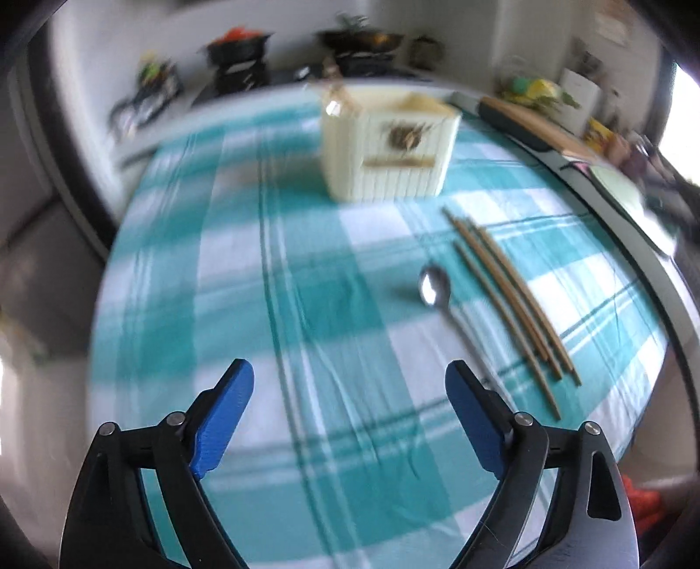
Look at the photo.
**point x=567, y=258 or point x=191, y=352 nearer to camera
Tell me briefly.**
The nearer to the camera, of point x=567, y=258 and point x=191, y=352, is point x=191, y=352.

**Between point x=268, y=176 and point x=313, y=490, what's closest to the camera? Tell me briefly.**
Of point x=268, y=176 and point x=313, y=490, nearest the camera position is point x=313, y=490.

**Which is nearer in depth, point x=267, y=204 or point x=285, y=397? Tell me briefly.**
Looking at point x=267, y=204 and point x=285, y=397, what sits nearer the lens is point x=285, y=397.

**how far apart point x=268, y=176 and point x=285, y=397
Tell me briefly.**
Measured point to point, point x=268, y=176 and point x=285, y=397 are 0.324 meters apart.

